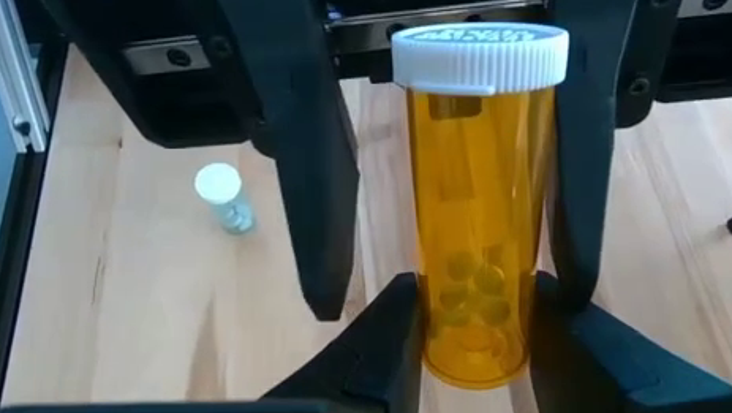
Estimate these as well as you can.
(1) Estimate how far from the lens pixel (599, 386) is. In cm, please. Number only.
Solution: 6.3
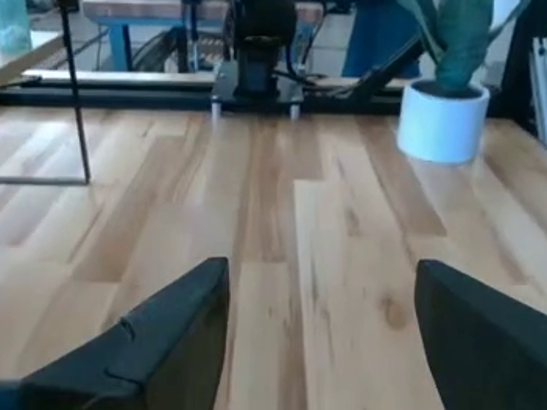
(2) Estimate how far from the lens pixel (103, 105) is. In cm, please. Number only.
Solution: 71.6
